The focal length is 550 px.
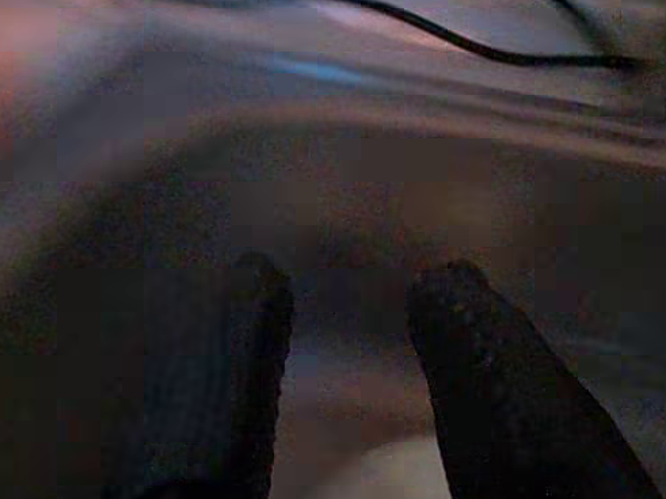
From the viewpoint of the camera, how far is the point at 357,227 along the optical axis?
26.0cm

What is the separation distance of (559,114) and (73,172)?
21.2cm

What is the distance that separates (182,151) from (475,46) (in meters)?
0.17

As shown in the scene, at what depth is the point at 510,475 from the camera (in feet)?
0.20

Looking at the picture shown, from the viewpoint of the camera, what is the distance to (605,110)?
0.859 ft

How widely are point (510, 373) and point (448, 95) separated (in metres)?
0.21

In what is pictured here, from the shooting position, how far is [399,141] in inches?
9.46

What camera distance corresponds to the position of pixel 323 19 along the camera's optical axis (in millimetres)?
294

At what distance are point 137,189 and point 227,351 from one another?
0.434ft

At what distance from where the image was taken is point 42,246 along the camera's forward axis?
147 millimetres

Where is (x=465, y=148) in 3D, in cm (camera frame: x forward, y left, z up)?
(24.4, -5.9, 4.5)

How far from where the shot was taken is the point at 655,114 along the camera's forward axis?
0.26m

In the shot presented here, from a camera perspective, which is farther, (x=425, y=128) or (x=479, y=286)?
(x=425, y=128)

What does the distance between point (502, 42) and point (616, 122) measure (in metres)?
0.07

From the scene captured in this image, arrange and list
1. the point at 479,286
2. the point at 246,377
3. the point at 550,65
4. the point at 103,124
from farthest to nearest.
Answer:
1. the point at 550,65
2. the point at 103,124
3. the point at 479,286
4. the point at 246,377

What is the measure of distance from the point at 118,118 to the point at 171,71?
4.6cm

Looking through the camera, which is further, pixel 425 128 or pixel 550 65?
pixel 550 65

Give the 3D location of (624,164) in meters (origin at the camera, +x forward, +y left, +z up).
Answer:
(0.245, -0.130, 0.038)

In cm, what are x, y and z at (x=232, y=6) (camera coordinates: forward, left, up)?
(28.9, 5.5, 13.3)

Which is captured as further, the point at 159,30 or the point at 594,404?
the point at 159,30

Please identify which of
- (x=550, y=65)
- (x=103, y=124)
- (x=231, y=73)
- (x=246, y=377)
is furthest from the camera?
(x=550, y=65)

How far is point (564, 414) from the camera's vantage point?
63mm

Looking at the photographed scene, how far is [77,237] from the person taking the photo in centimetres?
15.8
